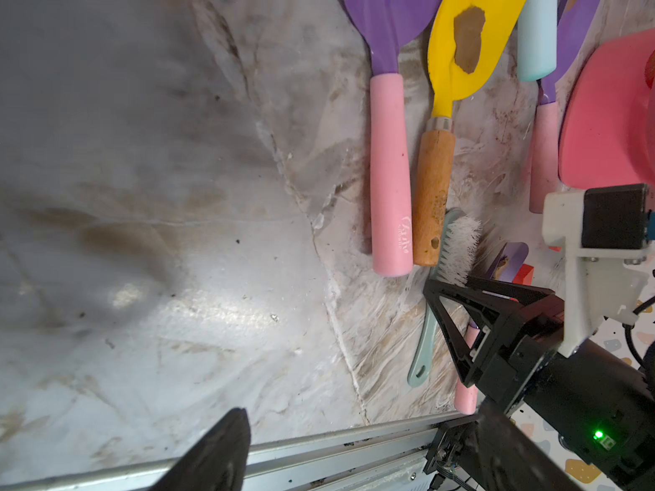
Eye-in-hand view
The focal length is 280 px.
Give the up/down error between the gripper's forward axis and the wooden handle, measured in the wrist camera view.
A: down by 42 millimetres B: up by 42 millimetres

B: up by 42 millimetres

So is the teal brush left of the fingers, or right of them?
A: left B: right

B: right

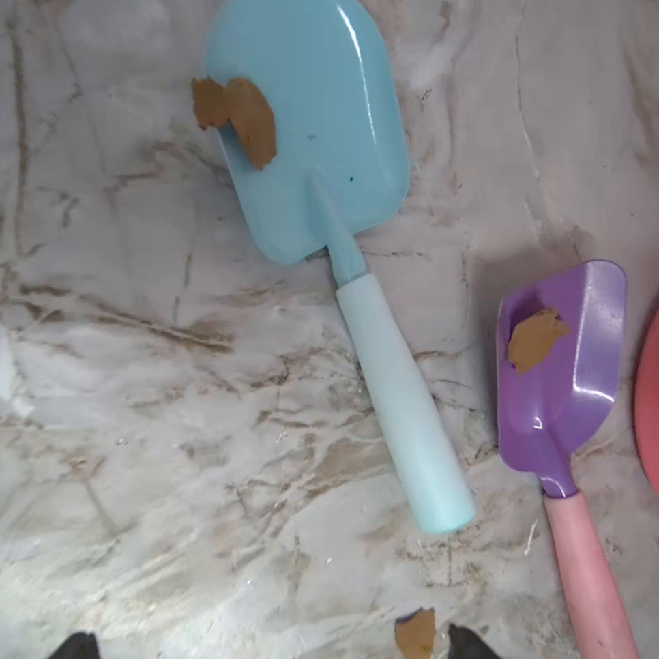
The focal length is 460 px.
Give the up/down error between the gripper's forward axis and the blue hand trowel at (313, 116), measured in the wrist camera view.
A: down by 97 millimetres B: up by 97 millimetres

B: up by 97 millimetres

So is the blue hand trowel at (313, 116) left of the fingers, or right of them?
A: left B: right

B: right

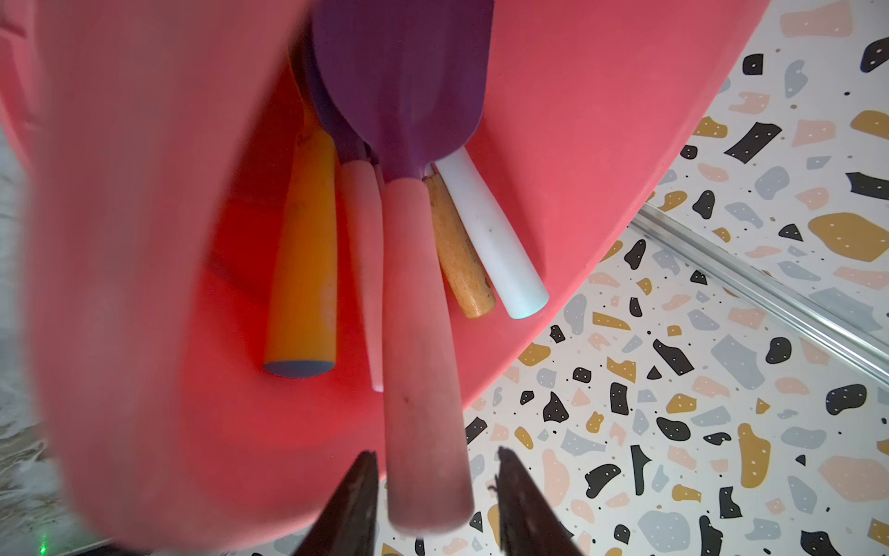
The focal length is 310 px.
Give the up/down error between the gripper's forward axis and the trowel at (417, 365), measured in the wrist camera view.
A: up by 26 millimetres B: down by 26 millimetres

A: up by 26 millimetres

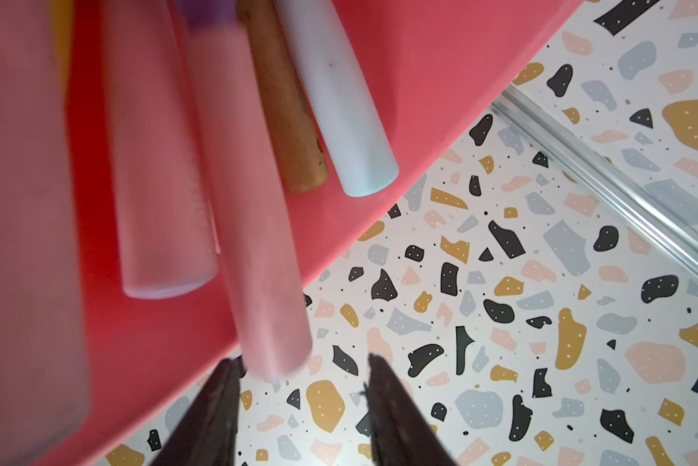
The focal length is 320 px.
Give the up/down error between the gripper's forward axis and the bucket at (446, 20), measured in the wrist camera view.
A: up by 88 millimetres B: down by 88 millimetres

A: up by 88 millimetres

